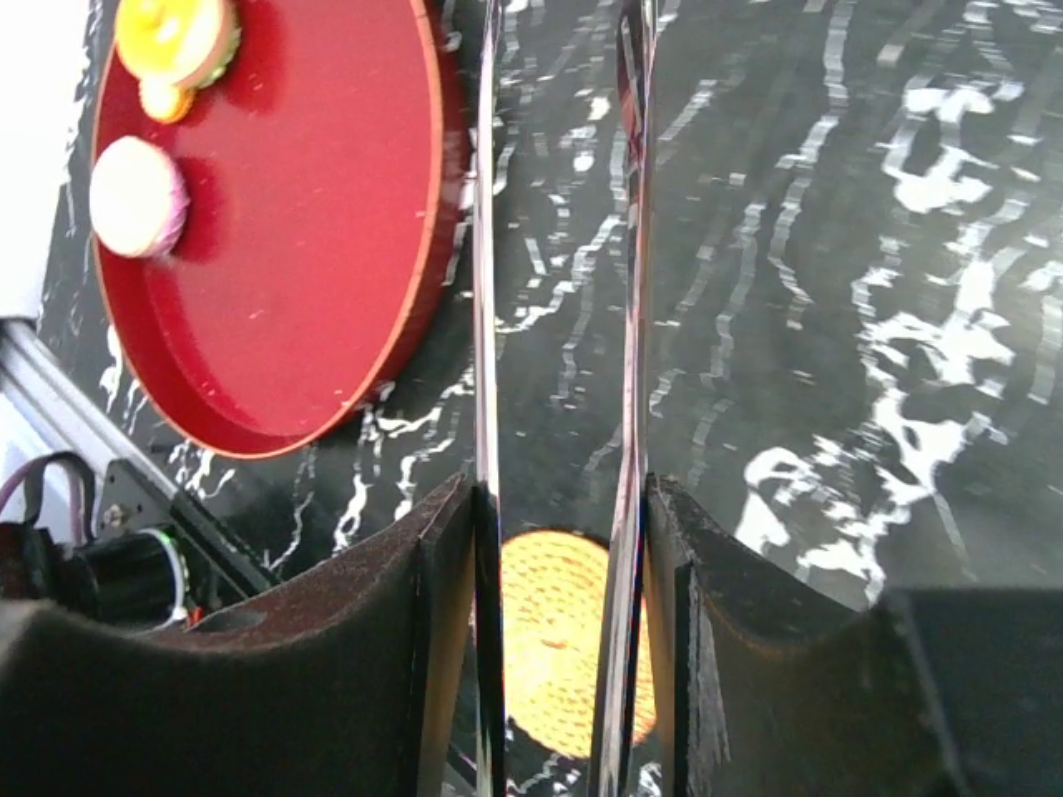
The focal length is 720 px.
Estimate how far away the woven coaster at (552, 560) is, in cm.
33.3
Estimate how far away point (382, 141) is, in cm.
35.5
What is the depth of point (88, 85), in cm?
50.4
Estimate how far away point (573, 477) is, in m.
0.311
